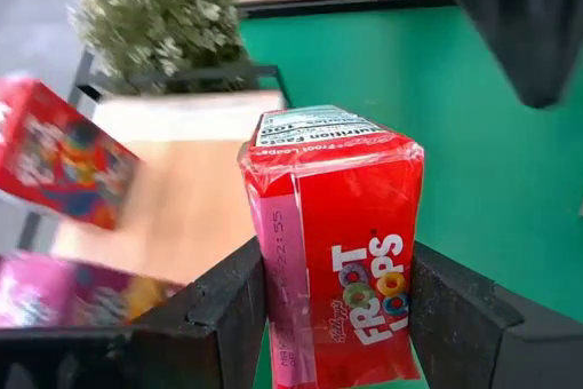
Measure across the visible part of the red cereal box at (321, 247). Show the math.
True size ≈ 3.5 cm
Endpoints: (261, 247), (412, 247)
Apparent size = 412 - 261 = 151 px
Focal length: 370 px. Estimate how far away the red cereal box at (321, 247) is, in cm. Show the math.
Depth = focal length × true size / apparent size = 370 × 3.5 / 151 = 8.6 cm
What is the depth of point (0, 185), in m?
0.219
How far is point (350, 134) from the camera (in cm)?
9.3
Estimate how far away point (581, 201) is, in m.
0.392
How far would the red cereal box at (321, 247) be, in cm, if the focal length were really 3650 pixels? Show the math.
Depth = focal length × true size / apparent size = 3650 × 3.5 / 151 = 84.6 cm
